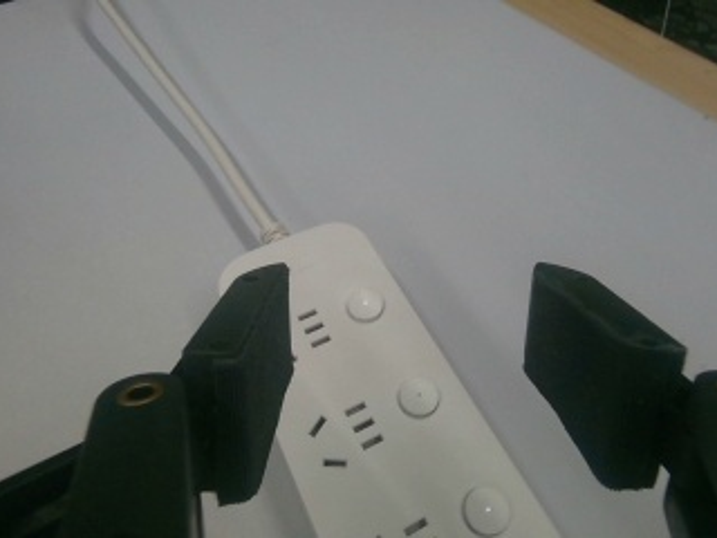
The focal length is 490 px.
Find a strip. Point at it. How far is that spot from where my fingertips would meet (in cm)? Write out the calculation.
Where the fingertips would meet: at (396, 297), depth: about 11.2 cm
Strip: at (388, 413), depth: about 17.0 cm
Ahead = object depth - fingertip depth = 17.0 - 11.2 = 5.8 cm
Right of the fingertips: about 0.2 cm
Down from the fingertips: about 4.4 cm
Total distance = sqrt(ahead^2 + right^2 + down^2) = sqrt(5.8^2 + 0.2^2 + 4.4^2) = 7.3 cm
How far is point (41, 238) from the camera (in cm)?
24.9
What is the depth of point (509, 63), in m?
0.34
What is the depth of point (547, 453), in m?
0.19
